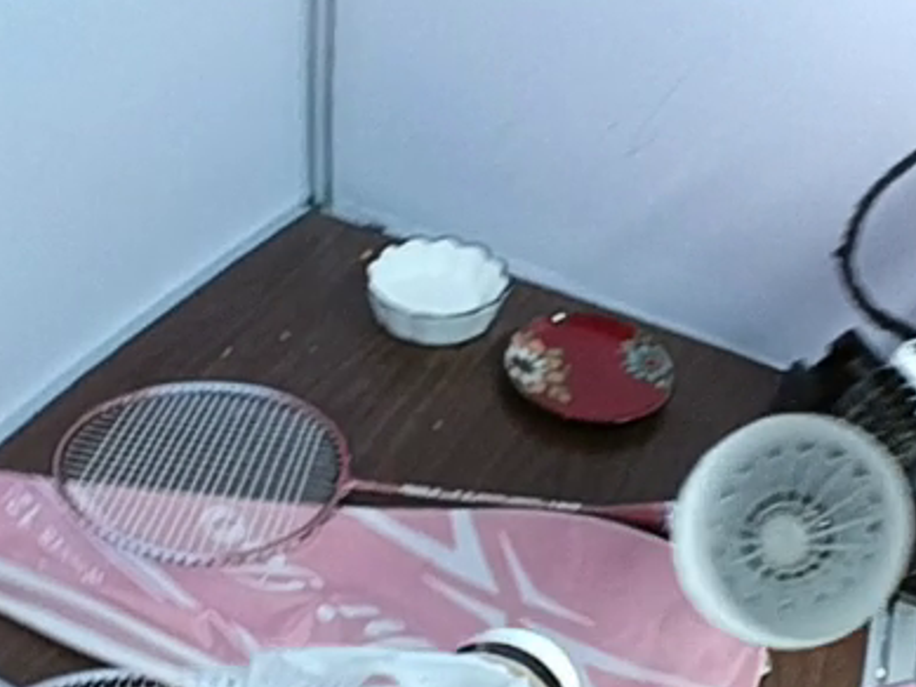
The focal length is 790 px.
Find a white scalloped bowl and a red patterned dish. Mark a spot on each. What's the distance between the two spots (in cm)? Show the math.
White scalloped bowl: at (436, 285), depth ≈ 79.0 cm
Red patterned dish: at (587, 363), depth ≈ 74.5 cm
Offset across the image ≈ 16.9 cm
Depth offset = 79.0 − 74.5 = 4.5 cm
Total distance = √(offset across the image² + depth offset²) = √(16.9² + 4.5²) = 17.5 cm
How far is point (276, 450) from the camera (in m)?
0.604
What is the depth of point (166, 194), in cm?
71.8
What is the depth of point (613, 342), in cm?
76.9
